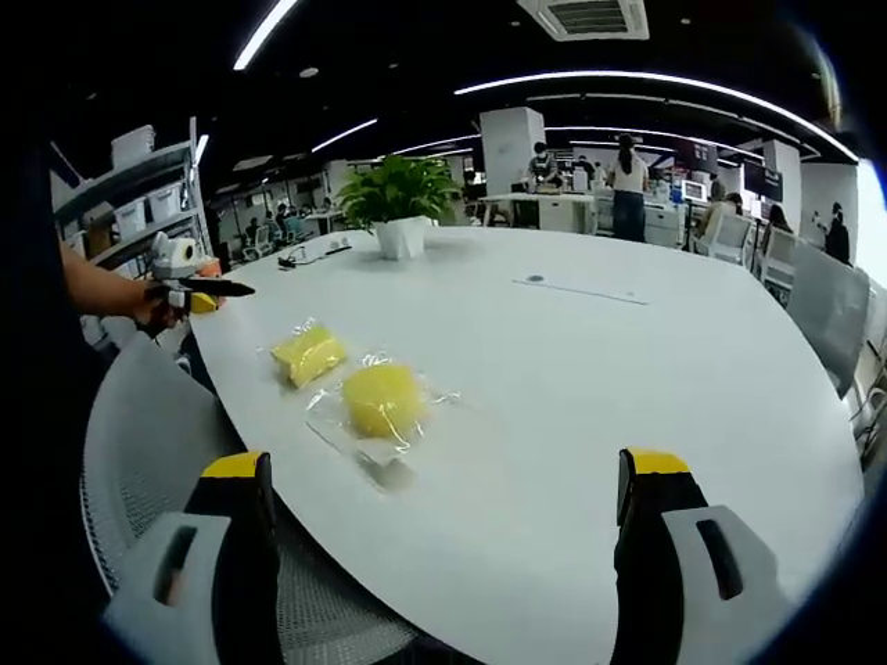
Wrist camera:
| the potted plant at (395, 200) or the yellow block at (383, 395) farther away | potted plant |
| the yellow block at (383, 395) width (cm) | 7.2 |
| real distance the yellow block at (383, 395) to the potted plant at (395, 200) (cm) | 65.8 |
